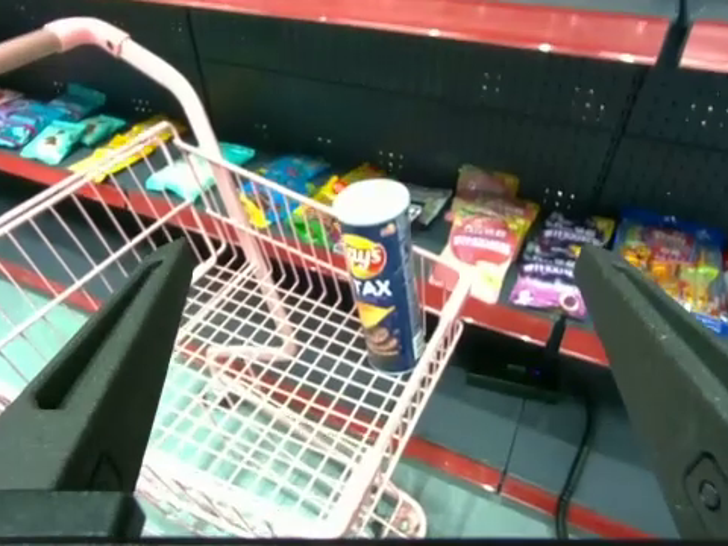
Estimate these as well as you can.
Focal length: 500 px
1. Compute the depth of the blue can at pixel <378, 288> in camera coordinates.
Roughly 18.4 inches.
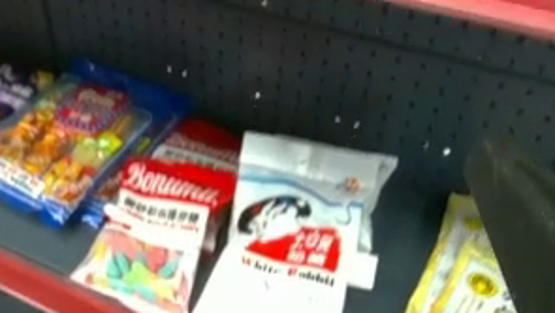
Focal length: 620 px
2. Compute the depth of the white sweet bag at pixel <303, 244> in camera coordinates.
Roughly 23.6 inches.
